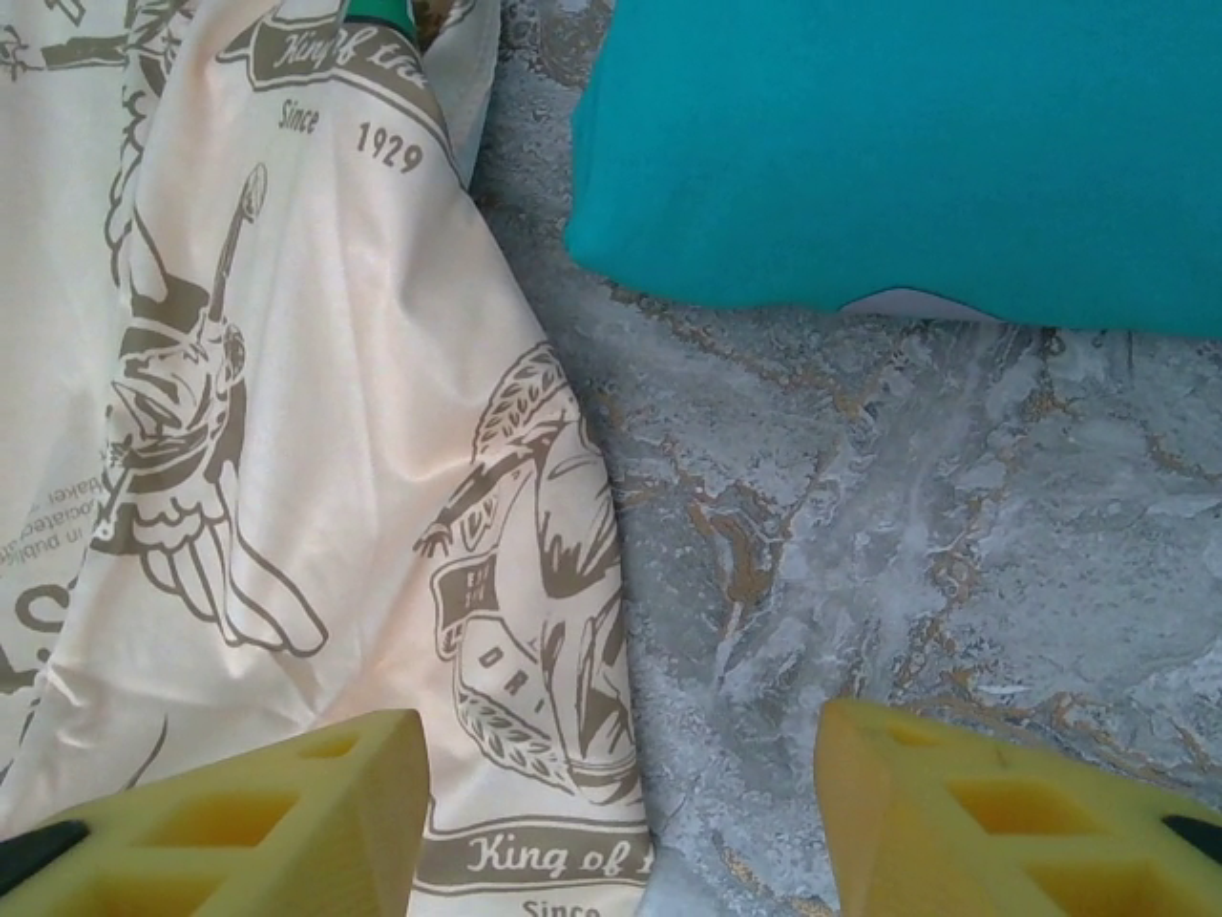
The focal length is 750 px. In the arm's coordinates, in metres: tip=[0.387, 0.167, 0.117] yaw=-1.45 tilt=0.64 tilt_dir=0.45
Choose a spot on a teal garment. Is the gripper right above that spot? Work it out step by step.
Teal garment: pixel (898, 155)
Where the gripper would land: (711, 659)
Error right in the picture: about 0.048 m
Error up in the picture: about 0.107 m
Picture right, in the arm's axes = (cos(yaw), sin(yaw)) = (cos(-1.45), sin(-1.45)) = (0.121, -0.993)
Picture up, in the arm's axes = (-sin(yaw), cos(yaw)) = (0.993, 0.121)
Move = error right * picture right + error up * picture up = 0.048 * (0.121, -0.993) + 0.107 * (0.993, 0.121) = (0.112, -0.035) m
New position = tip + move = (0.387, 0.167) + (0.112, -0.035) = (0.499, 0.132) m
Length of the move = sqrt(0.112^2 + (-0.035)^2) = 0.117 m
Lined up (within 0.02 m)? 0.117 >= 0.02, so no
